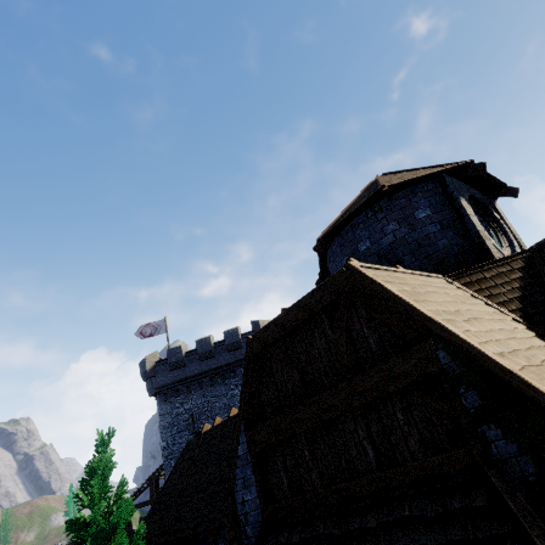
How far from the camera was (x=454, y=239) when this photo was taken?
8856 millimetres

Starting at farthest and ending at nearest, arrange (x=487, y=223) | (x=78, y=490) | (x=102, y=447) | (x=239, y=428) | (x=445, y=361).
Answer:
(x=102, y=447), (x=78, y=490), (x=487, y=223), (x=239, y=428), (x=445, y=361)

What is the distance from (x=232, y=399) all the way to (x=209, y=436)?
17.3 m

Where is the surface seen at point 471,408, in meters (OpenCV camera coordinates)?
(2.35, 1.57, 4.51)

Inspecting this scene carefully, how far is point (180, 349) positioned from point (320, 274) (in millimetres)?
25029

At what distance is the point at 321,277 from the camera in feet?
42.9

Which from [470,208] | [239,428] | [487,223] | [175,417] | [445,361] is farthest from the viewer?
[175,417]

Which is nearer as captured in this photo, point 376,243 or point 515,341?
point 515,341

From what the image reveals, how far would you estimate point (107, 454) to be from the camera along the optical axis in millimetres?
15108

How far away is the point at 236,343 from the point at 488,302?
2911 cm

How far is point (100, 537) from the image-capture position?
13.5 m

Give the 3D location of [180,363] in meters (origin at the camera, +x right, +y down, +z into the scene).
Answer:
(-7.60, 7.54, 35.06)

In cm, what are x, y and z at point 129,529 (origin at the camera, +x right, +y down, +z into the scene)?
(-1157, 2114, 3583)

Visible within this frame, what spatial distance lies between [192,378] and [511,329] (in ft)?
104

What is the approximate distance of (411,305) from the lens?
17.0ft

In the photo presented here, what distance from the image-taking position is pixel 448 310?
5.77 metres

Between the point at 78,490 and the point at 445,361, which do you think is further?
the point at 78,490

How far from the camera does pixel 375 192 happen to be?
31.3 feet

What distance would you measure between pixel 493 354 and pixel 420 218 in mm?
5458

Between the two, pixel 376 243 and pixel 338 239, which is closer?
pixel 376 243

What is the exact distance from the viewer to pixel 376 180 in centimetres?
1214

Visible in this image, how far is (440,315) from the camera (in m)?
5.26

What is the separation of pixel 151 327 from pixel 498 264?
35.3m
